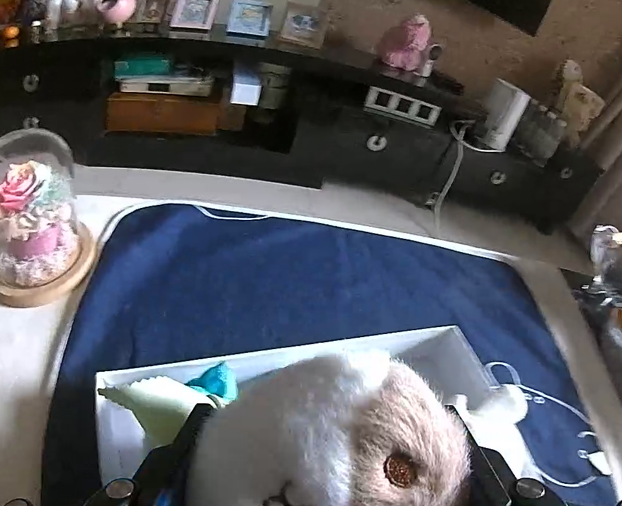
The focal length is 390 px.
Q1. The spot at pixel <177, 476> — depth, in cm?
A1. 7.5cm

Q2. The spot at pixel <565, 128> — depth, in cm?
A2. 128.5cm

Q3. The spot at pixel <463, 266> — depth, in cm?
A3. 49.2cm

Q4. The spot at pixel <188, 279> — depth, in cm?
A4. 35.6cm

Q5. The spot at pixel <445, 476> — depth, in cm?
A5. 7.2cm

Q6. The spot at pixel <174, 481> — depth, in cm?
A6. 7.3cm

